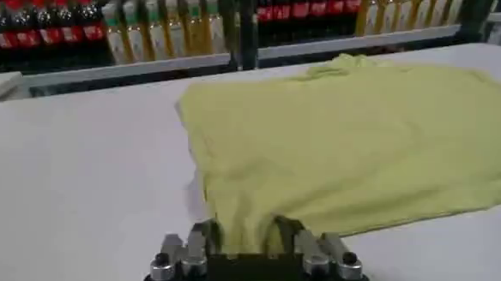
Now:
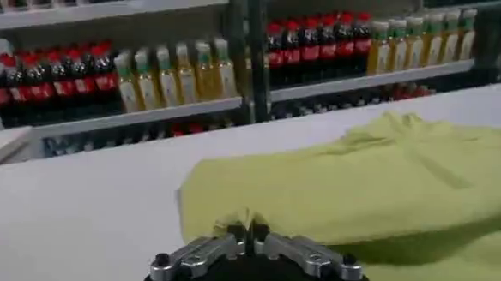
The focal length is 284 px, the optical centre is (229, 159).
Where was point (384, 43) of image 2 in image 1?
[373, 3]
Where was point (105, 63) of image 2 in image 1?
[93, 12]
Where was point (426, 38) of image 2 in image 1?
[415, 0]
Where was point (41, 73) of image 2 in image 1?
[26, 19]
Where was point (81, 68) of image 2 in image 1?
[67, 15]
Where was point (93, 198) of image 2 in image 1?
[85, 127]
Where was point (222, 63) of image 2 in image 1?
[211, 17]
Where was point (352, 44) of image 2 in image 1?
[341, 2]
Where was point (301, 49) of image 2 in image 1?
[291, 5]
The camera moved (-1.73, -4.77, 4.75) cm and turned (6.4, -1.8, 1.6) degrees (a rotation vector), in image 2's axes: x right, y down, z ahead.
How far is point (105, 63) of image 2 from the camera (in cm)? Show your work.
Same point in image 1: (93, 12)
Lens distortion: small
Corrected for the turn = (93, 12) rotated by (-6.4, 1.8, -1.6) degrees = (107, 55)
Parallax in y = 55 - 63 = -8 px, too small to triangulate
Depth ~ 97.1 cm
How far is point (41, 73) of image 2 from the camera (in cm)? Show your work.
Same point in image 1: (26, 19)
Lens distortion: small
Corrected for the turn = (26, 19) rotated by (-6.4, 1.8, -1.6) degrees = (45, 64)
Parallax in y = 64 - 73 = -9 px, too small to triangulate
Depth ~ 94.3 cm
